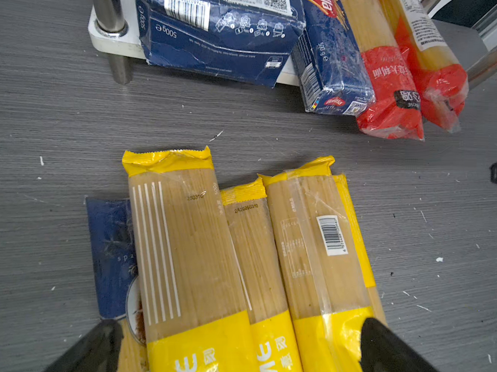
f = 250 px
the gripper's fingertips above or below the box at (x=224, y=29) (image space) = Below.
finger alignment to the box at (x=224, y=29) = Left by 0.008 metres and up by 0.109 metres.
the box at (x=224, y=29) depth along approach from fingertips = 0.182 metres.
